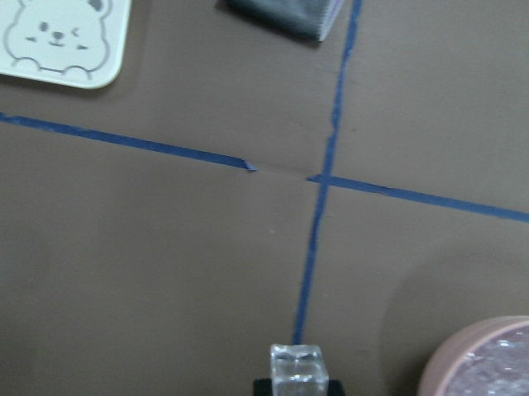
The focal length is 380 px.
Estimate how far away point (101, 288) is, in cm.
40.1
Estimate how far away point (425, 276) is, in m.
0.40
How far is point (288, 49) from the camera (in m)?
0.41
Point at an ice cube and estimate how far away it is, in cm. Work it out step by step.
Location: (300, 371)
Edges: (271, 370), (326, 370)
Apparent span = 326 - 271 = 55 px
True span ≈ 2.5 cm
Depth = focal length × true span / apparent span = 380 × 2.5 / 55 = 17.3 cm
